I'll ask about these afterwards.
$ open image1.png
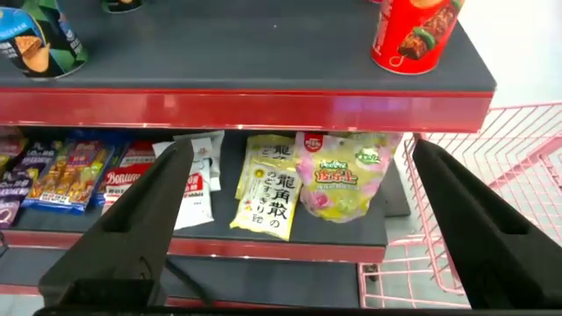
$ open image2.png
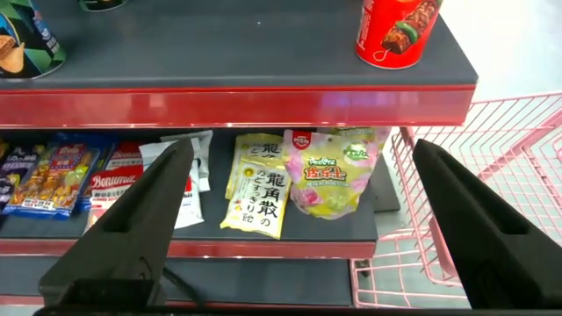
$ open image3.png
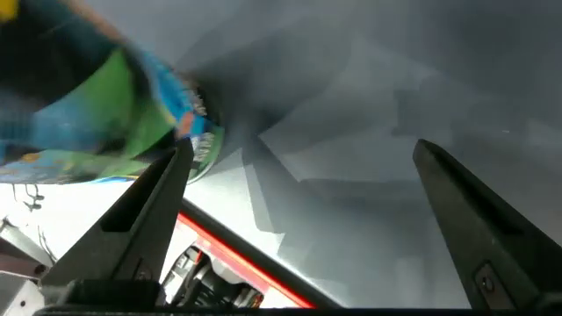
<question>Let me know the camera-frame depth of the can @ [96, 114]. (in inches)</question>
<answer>Maybe 3.3 inches.</answer>
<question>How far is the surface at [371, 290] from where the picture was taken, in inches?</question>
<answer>The surface at [371, 290] sits about 5.8 inches away.</answer>
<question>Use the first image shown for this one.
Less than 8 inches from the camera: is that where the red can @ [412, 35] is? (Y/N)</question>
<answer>N</answer>
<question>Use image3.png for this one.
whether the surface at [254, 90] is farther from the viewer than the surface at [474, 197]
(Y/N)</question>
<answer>Y</answer>
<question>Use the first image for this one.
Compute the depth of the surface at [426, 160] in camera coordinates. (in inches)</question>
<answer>Maybe 4.5 inches.</answer>
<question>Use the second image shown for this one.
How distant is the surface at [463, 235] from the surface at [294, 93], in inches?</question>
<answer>About 8.1 inches apart.</answer>
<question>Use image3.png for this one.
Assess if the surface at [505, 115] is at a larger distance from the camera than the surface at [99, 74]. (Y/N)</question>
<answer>Y</answer>
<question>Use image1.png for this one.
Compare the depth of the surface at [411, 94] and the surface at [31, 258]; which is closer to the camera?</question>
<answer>The surface at [411, 94] is nearer.</answer>
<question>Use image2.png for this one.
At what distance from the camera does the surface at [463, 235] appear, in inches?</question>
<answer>3.6 inches.</answer>
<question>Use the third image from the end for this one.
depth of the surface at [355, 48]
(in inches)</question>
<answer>It's roughly 12.0 inches from the lens.</answer>
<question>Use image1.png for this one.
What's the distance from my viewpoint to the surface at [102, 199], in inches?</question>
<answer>The depth is 27.1 inches.</answer>
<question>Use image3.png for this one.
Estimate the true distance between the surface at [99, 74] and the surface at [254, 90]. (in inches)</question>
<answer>About 3.8 inches, straight-line.</answer>
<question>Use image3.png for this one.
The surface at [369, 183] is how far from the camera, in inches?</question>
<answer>It's 6.0 inches away.</answer>
